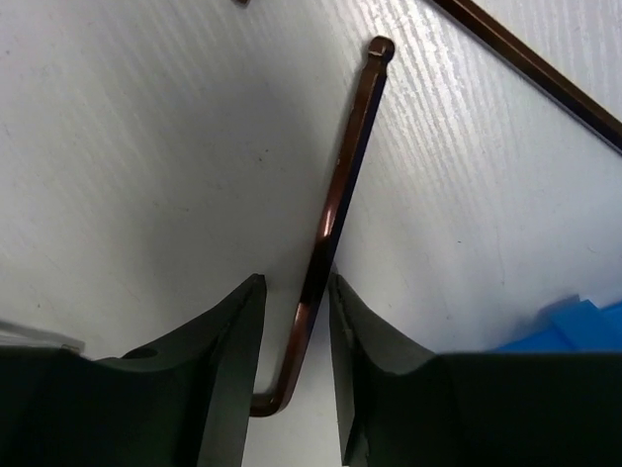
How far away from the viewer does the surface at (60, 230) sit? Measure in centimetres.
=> 13.9 centimetres
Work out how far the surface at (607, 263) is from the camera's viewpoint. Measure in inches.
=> 5.6 inches
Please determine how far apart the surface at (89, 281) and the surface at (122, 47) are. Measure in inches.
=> 3.4 inches
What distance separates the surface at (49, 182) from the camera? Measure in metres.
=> 0.132 metres
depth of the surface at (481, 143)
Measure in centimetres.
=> 12.4 centimetres
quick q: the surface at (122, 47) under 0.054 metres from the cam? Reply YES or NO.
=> NO
